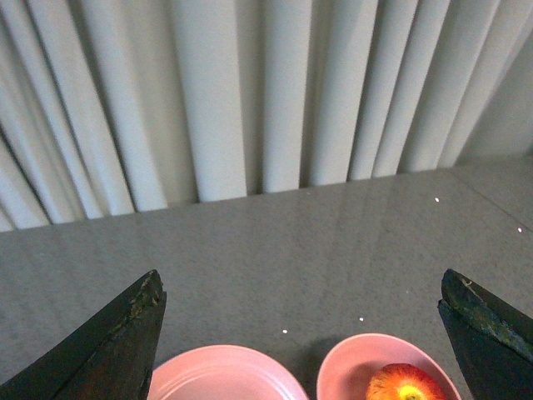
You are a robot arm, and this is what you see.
> Is the bowl @ [355, 367] higher or lower than the gripper's aim point in the wrist camera, and by what distance, in inches? Format: JSON Positive means down.
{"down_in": 10.1}
> Tell me whether the jaws would still fall short of the plate @ [222, 375] once pushed 2.7 in along their axis. Format: JSON
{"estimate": true}
> Is the bowl @ [355, 367] left or right of the gripper, and by how much, in inches? Format: JSON Use signs: + is left.
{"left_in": -3.4}
> How far ahead along the tool axis is the apple @ [407, 385] from the TCP, in inches? Format: JSON
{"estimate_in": 4.2}
> Give the lateral move that would center the gripper on the plate @ [222, 375]. I need it in inches. Format: JSON Use signs: + is left.
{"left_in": 2.2}
> Exercise: find the lateral displacement from the fingertips to the apple @ [407, 385]. I need it in inches. Format: JSON Count left as positive.
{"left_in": -5.0}
> up or down in the picture so the gripper points at the apple @ [407, 385]
Format: JSON
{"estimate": "down"}
